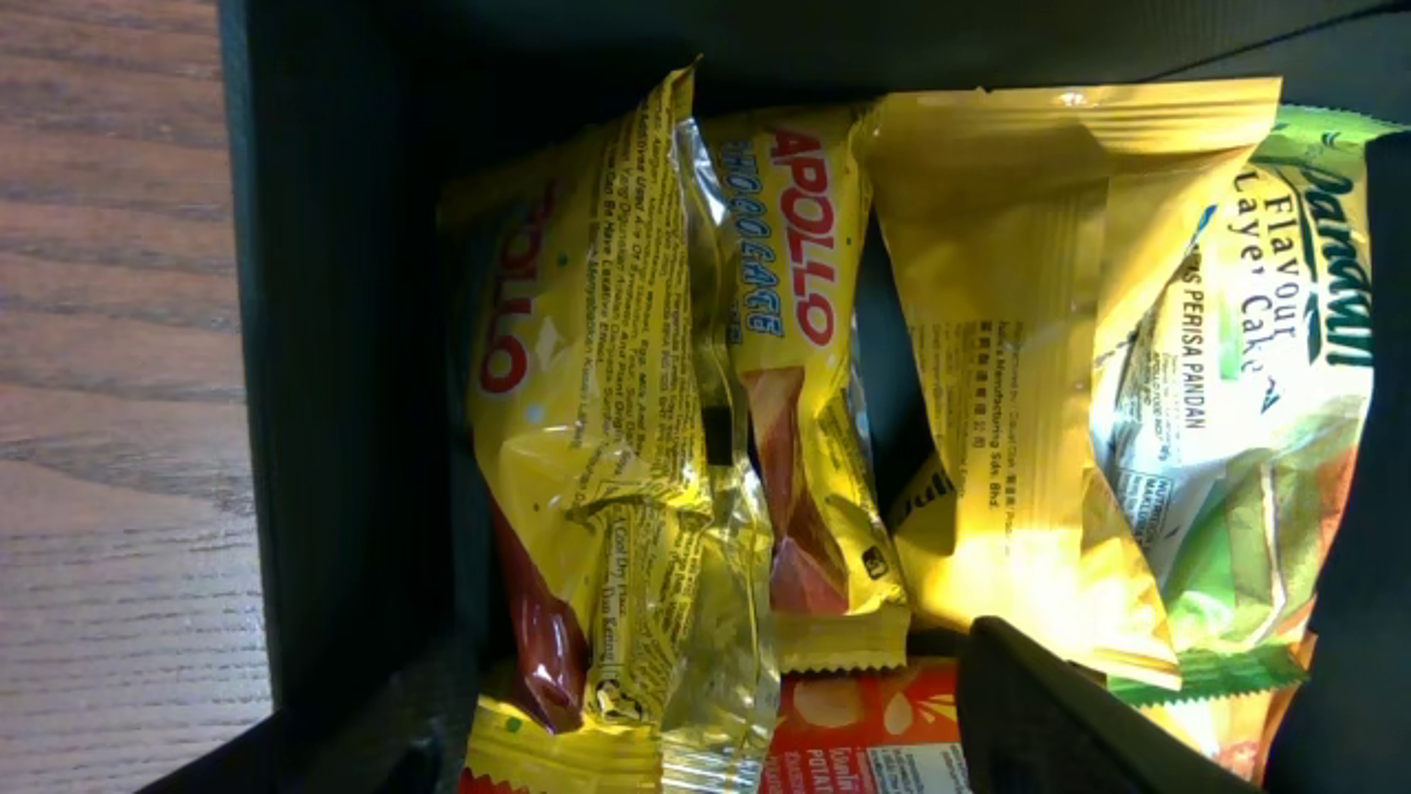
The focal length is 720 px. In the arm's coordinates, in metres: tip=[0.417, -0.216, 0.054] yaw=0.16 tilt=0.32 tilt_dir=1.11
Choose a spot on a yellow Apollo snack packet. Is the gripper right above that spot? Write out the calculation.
Yellow Apollo snack packet: pixel (781, 153)
Where the gripper would land: (694, 621)
Error right in the image ~ 0.018 m
Error up in the image ~ 0.067 m
Image right, in the arm's axes = (cos(yaw), sin(yaw)) = (cos(0.16), sin(0.16)) = (0.987, 0.159)
Image up, in the arm's axes = (-sin(yaw), cos(yaw)) = (-0.159, 0.987)
Move = error right * image right + error up * image up = 0.018 * (0.987, 0.159) + 0.067 * (-0.159, 0.987) = (0.007, 0.069) m
Target = tip + move = (0.417, -0.216) + (0.007, 0.069) = (0.424, -0.147) m
Distance to move = sqrt(0.007**2 + 0.069**2) = 0.069 m
Lined up (within 0.02 m)? 0.069 >= 0.02, so no
